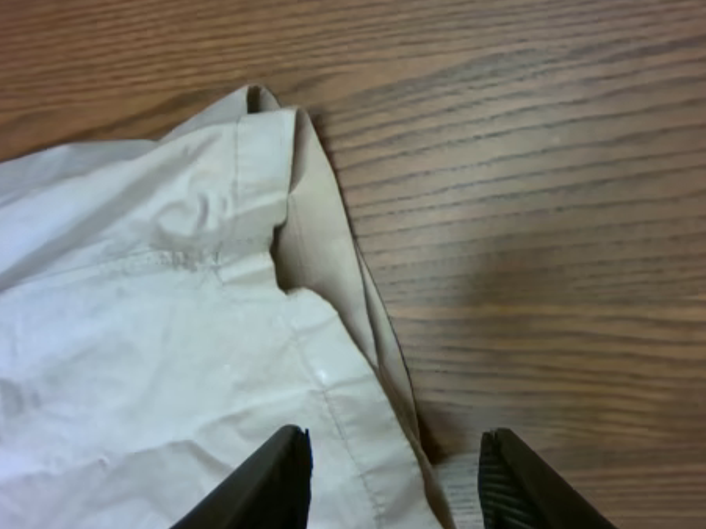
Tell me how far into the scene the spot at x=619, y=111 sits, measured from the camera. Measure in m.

0.224 m

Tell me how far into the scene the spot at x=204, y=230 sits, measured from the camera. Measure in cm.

27.0 cm

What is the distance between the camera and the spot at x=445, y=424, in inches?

10.2 in

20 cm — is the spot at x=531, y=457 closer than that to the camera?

yes

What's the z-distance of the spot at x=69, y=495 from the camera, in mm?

312 mm

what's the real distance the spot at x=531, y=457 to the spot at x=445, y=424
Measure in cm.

19.0 cm

